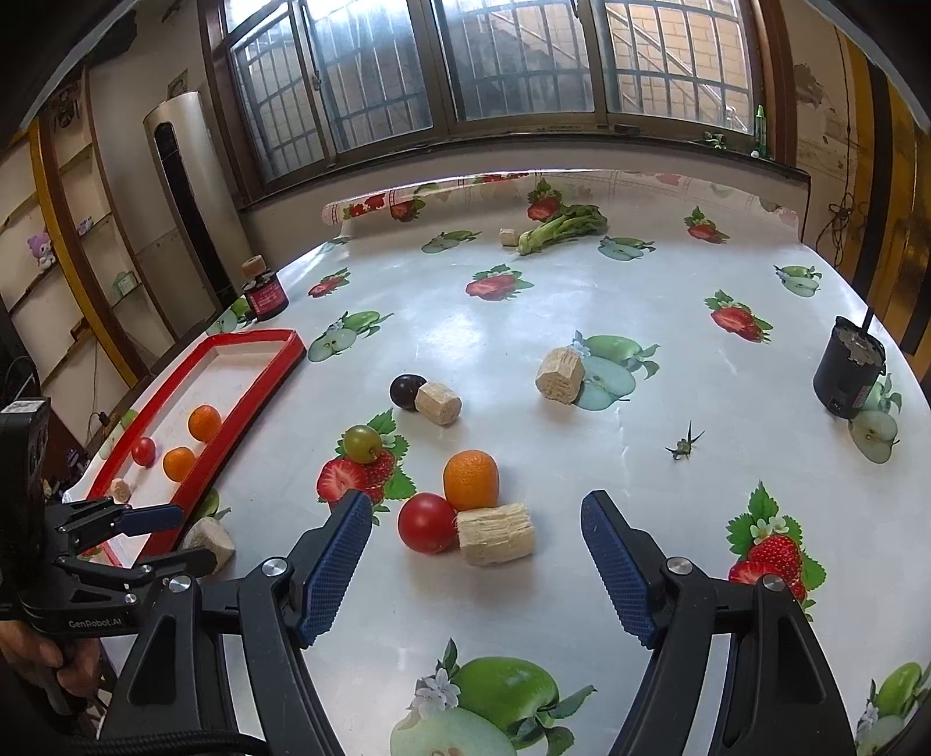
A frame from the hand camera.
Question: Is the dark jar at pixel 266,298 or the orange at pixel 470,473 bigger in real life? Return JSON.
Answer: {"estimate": "dark jar"}

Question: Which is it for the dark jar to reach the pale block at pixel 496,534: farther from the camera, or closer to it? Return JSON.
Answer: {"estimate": "closer"}

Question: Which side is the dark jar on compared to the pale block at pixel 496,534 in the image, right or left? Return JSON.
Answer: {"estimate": "left"}

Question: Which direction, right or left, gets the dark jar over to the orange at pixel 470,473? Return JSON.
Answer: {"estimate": "right"}

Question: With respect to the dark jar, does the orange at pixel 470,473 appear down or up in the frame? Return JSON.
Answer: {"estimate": "down"}

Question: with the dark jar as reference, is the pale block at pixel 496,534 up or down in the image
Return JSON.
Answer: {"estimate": "down"}

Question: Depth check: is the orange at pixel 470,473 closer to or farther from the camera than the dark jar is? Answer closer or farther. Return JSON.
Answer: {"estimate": "closer"}

